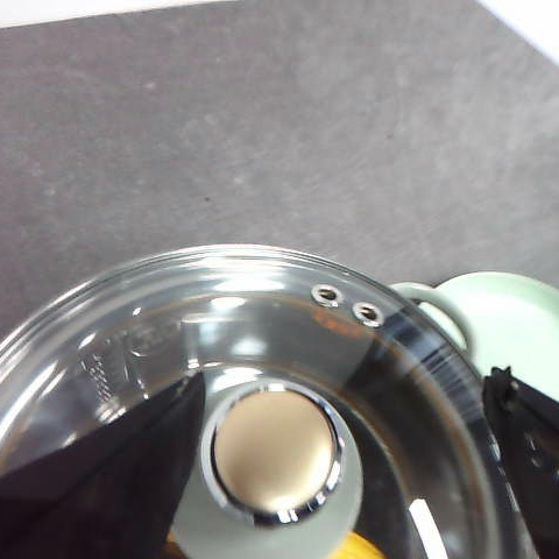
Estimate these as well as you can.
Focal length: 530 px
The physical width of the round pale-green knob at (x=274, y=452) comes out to 4.0 centimeters.
